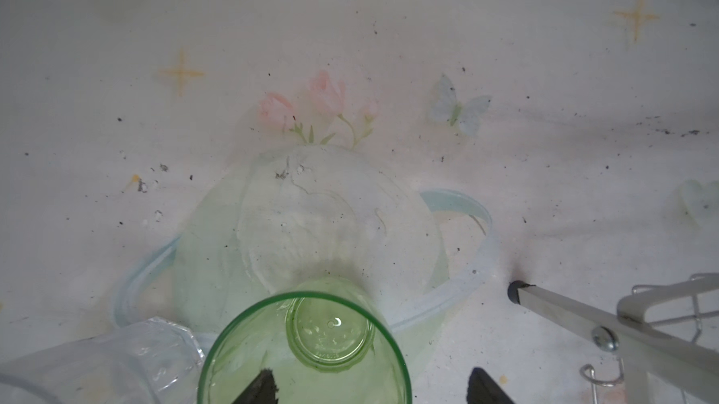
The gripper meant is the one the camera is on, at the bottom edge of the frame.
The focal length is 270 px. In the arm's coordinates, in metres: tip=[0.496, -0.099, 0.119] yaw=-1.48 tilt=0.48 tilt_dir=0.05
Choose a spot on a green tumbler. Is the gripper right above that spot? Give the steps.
Green tumbler: at (314, 334)
Going straight down, the gripper lands at: (367, 310)
Offset right in the image: about -0.039 m
Offset up in the image: about -0.017 m
Image right, in the arm's axes = (cos(yaw), sin(yaw)) = (cos(-1.48), sin(-1.48)) = (0.091, -0.996)
Image up, in the arm's axes = (-sin(yaw), cos(yaw)) = (0.996, 0.091)
Move = offset right * image right + offset up * image up = -0.039 * (0.091, -0.996) + (-0.017) * (0.996, 0.091) = (-0.020, 0.037) m
New position = tip + move = (0.496, -0.099) + (-0.020, 0.037) = (0.476, -0.062) m
Length of the move = sqrt((-0.020)^2 + 0.037^2) = 0.042 m
Lined up (within 0.02 m)? 0.042 >= 0.02, so no
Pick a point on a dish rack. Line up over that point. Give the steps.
Dish rack: at (631, 337)
Going straight down, the gripper lands at: (367, 310)
Offset right in the image: about 0.103 m
Offset up in the image: about 0.011 m (measured in the arm's xy plane; from this camera angle, the point appears below the landing spot)
Image right, in the arm's axes = (cos(yaw), sin(yaw)) = (cos(-1.48), sin(-1.48)) = (0.091, -0.996)
Image up, in the arm's axes = (-sin(yaw), cos(yaw)) = (0.996, 0.091)
Move = offset right * image right + offset up * image up = 0.103 * (0.091, -0.996) + 0.011 * (0.996, 0.091) = (0.020, -0.102) m
New position = tip + move = (0.496, -0.099) + (0.020, -0.102) = (0.516, -0.201) m
Length of the move = sqrt(0.020^2 + (-0.102)^2) = 0.104 m
Lined up already (within 0.02 m)? 0.104 >= 0.02, so no
